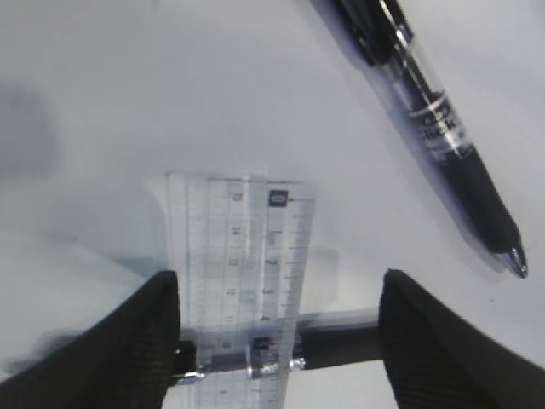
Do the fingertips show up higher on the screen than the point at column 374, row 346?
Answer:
yes
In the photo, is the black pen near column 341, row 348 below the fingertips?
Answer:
yes
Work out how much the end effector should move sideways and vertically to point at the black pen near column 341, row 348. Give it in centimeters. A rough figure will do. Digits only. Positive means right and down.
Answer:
(2, 3)
